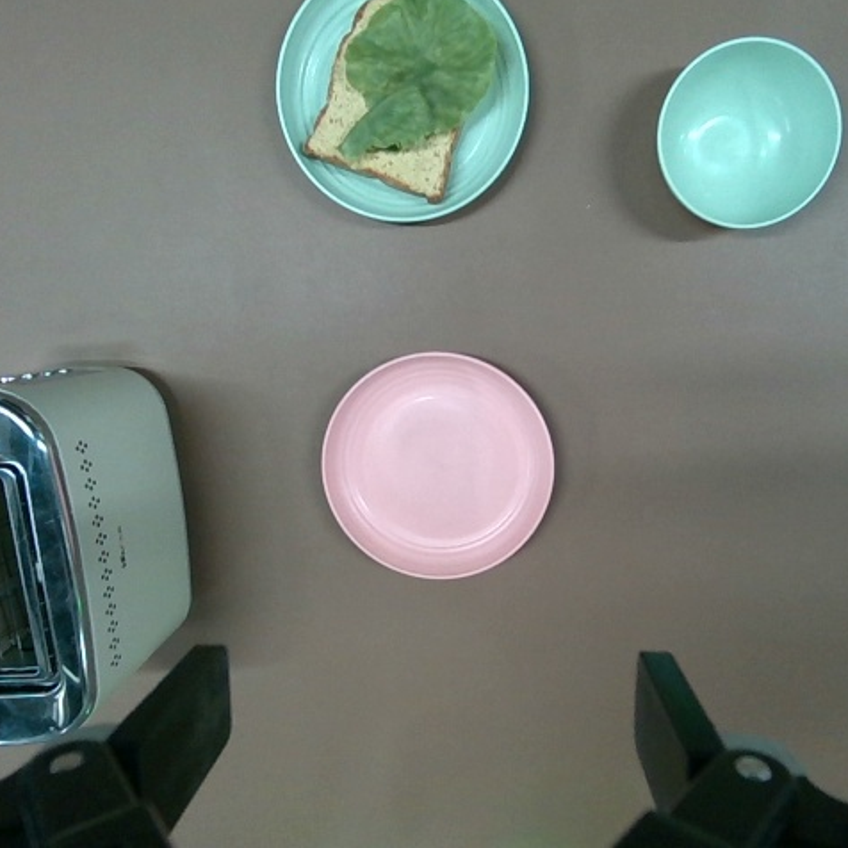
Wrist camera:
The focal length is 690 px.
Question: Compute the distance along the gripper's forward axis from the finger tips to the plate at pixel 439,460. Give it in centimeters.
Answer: 44.5

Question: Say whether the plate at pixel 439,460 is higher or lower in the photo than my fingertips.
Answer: Higher

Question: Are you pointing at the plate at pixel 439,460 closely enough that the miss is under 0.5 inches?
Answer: No

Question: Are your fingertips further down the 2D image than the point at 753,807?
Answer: No

